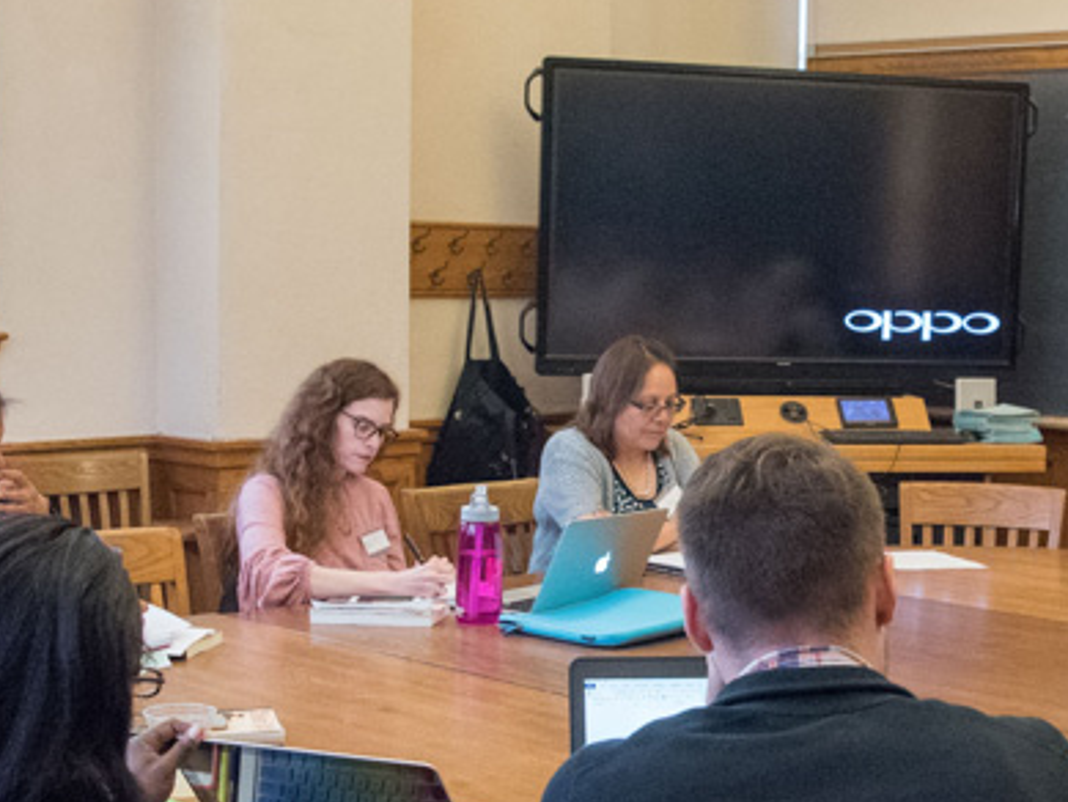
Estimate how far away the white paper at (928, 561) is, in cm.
425.8
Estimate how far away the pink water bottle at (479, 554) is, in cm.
343.4
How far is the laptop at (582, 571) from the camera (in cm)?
337.3
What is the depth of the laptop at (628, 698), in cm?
237.9
